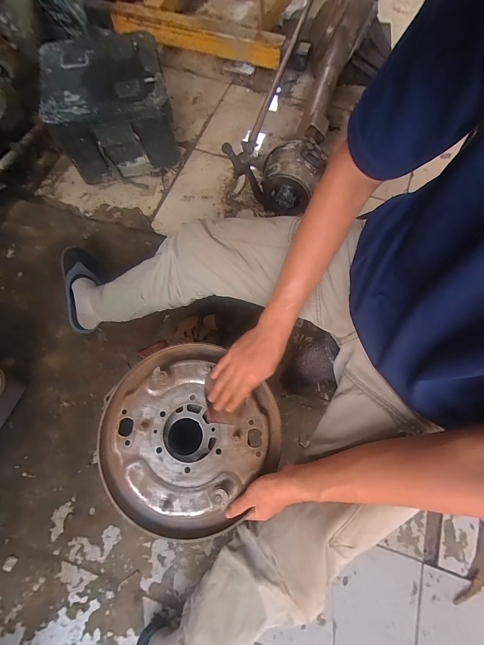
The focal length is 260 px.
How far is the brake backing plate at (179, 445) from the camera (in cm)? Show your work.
Endpoints: (189, 342), (189, 541)
Real span ≈ 33.6 cm
Span in the image = 541 - 342 = 199 px
Depth = focal length × real span / span in the image = 260 × 33.6 / 199 = 43.9 cm
